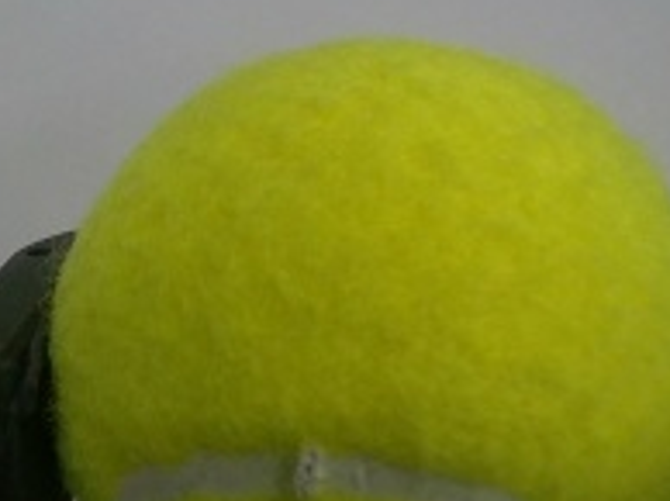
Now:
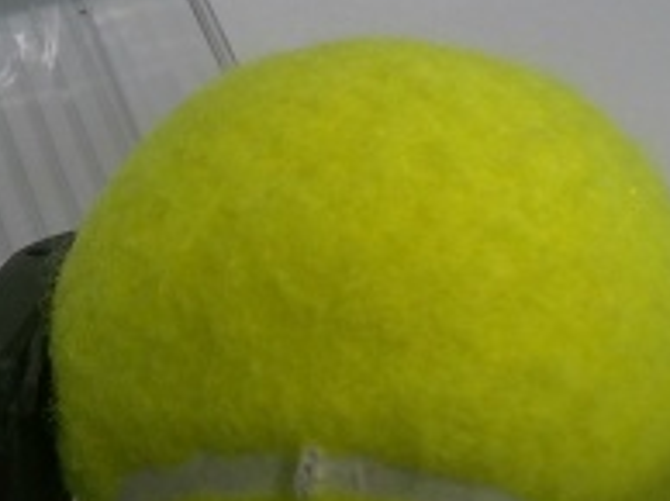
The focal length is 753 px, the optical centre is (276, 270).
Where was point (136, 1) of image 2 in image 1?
out of view
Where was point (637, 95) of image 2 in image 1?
[392, 37]
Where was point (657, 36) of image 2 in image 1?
out of view
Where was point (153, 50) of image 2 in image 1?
out of view
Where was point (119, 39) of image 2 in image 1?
out of view
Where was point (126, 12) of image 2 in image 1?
out of view
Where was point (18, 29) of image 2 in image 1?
out of view
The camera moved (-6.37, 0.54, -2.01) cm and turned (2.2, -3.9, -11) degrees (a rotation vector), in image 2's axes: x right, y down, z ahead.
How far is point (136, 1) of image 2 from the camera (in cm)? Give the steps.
Match in image 1: out of view, so can't triangulate
Depth by eye: about 24.8 cm
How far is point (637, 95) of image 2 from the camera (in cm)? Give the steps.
Match in image 1: (392, 37)
Lens distortion: small
With the camera's turn undone = (392, 37) rotated by (-2.2, 3.9, 11) degrees = (483, 96)
Disparity in x = 483 - 637 = -154 px
Pixels from centre = 483 - 276 = 207 px
Depth = (focal length * move right - pixels from centre * move ahead) / disparity = (753 * (-6.37) - 207 * (-2.01)) / (-154) = (-4796.61 - (-416.07)) / (-154) = -4380.54 / (-154) = 28.4 cm
